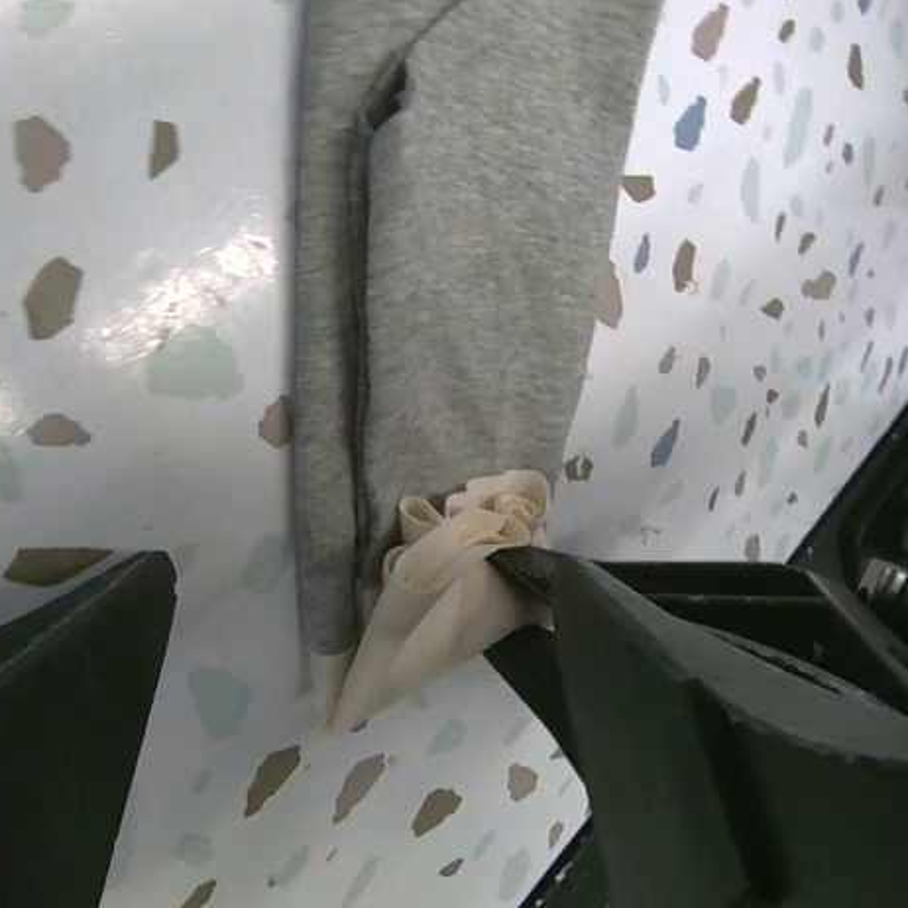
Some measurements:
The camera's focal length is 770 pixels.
How much farther forward along the tool axis is the underwear at <429, 260> than the fingertips?
=> Approximately 60 mm.
Is the pointing axis of your fingers within 17 mm of the underwear at <429, 260>? Answer yes or no.
=> No.
